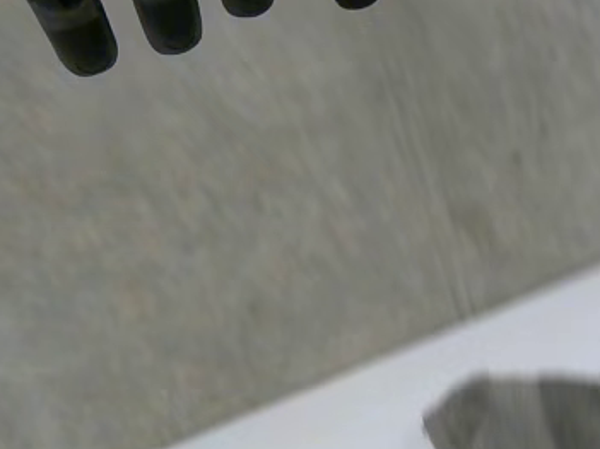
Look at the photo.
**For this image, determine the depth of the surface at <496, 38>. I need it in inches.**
25.9 inches

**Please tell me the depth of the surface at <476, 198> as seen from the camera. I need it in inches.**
26.8 inches

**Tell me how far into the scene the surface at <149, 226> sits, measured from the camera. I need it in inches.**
25.0 inches

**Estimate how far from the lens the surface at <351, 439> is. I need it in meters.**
0.556 meters

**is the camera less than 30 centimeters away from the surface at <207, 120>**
no

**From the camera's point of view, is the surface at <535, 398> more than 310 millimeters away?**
yes

